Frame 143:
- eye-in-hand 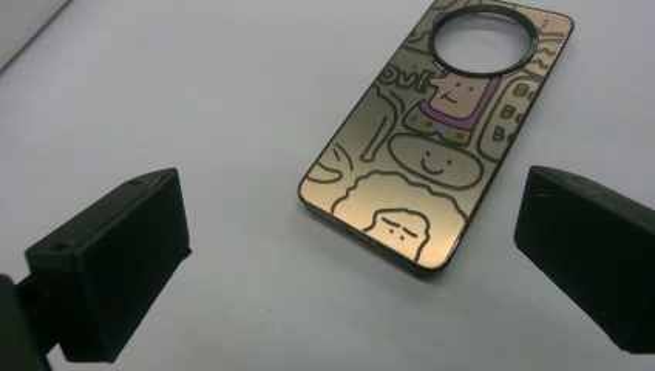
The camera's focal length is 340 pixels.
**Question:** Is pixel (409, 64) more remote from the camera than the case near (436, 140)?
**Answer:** yes

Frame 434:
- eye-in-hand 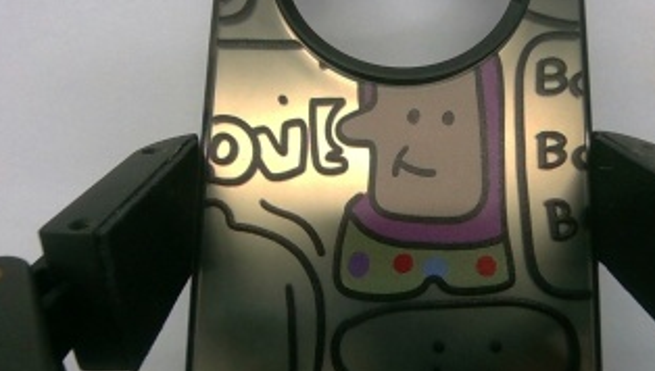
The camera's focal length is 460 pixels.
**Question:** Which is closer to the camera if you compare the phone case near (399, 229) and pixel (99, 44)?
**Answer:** the phone case near (399, 229)

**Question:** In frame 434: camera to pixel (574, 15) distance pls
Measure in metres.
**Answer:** 0.082 m

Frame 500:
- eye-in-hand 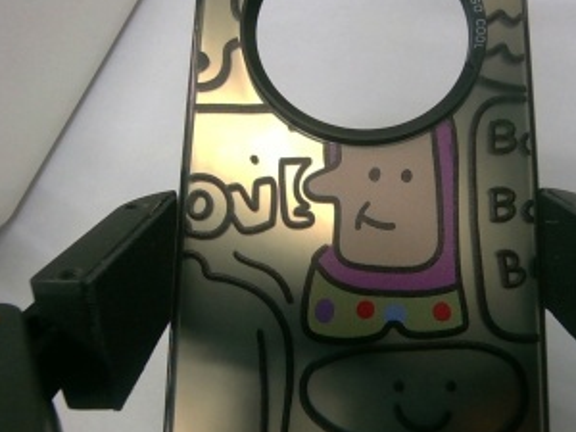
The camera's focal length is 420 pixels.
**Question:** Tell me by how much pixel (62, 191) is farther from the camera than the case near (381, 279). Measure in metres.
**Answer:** 0.220 m

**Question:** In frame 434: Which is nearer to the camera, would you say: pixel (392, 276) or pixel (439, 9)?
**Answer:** pixel (392, 276)

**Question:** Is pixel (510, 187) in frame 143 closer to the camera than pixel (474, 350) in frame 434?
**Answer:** no

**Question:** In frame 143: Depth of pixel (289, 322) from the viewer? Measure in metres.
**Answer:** 0.147 m

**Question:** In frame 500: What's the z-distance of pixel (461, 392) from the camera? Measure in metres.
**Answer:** 0.073 m

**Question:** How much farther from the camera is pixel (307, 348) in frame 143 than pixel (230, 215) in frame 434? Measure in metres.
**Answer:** 0.056 m

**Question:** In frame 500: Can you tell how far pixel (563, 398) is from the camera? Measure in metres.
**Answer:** 0.126 m

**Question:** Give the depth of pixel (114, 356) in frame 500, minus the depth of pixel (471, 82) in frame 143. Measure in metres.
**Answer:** -0.107 m

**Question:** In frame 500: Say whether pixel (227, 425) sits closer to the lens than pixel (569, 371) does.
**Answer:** yes

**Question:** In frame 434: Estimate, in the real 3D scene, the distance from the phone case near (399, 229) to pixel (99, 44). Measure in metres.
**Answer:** 0.106 m

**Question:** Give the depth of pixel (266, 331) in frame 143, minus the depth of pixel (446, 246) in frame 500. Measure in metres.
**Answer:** 0.068 m

